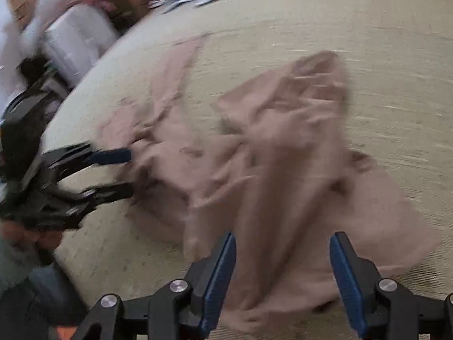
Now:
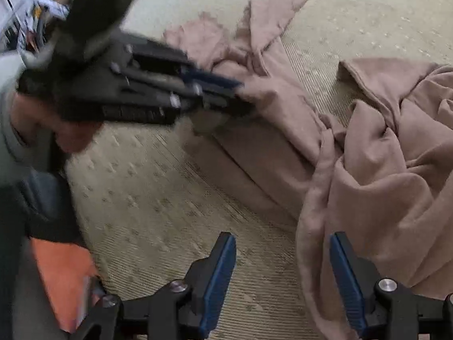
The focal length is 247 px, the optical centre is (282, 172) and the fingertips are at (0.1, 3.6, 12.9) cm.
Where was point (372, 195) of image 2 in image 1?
[208, 208]
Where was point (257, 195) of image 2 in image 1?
[175, 233]
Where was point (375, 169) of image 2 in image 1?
[219, 185]
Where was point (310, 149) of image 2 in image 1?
[183, 189]
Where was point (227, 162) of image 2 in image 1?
[153, 218]
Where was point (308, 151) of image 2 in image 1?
[181, 191]
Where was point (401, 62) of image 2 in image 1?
[265, 75]
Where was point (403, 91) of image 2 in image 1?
[259, 103]
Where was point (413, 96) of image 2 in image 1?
[278, 101]
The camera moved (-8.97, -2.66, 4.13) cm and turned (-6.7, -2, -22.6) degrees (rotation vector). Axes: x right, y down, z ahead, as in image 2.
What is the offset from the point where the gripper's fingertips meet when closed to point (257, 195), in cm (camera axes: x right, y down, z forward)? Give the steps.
Match in image 1: (175, 233)
Lens distortion: too large to triangulate
Depth ≈ 20.2 cm
Right of the camera = (x - centre x) * depth / focal length = (257 - 282) * 20.2 / 247 = -2.0 cm
Down from the camera = (y - centre y) * depth / focal length = (195 - 172) * 20.2 / 247 = 1.9 cm
From the fingertips = (right, down, depth) - fingertips = (-2.0, 1.9, 20.2) - (0.1, 3.6, 12.9) = (-2.1, -1.7, 7.3) cm
Would the fingertips close on that exact spot? no
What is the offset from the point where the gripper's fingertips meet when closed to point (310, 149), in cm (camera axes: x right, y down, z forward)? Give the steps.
Match in image 1: (183, 189)
Lens distortion: small
With the camera's turn undone = (183, 189) rotated by (6.7, 2, 22.6) degrees = (199, 123)
Parallax in x = 199 - 310 = -111 px
Pixels from centre = 199 - 282 = -83 px
Depth = (focal length * move right - pixels from centre * move ahead) / parallax = (247 * (-8.97) - (-83) * 4.13) / (-111) = (-2215.59 - (-342.79)) / (-111) = -1872.8 / (-111) = 16.9 cm
Right of the camera = (x - centre x) * depth / focal length = (310 - 282) * 16.9 / 247 = 1.9 cm
Down from the camera = (y - centre y) * depth / focal length = (149 - 172) * 16.9 / 247 = -1.6 cm
From the fingertips = (right, down, depth) - fingertips = (1.9, -1.6, 16.9) - (0.1, 3.6, 12.9) = (1.8, -5.2, 4.0) cm
Would the fingertips close on that exact spot? no
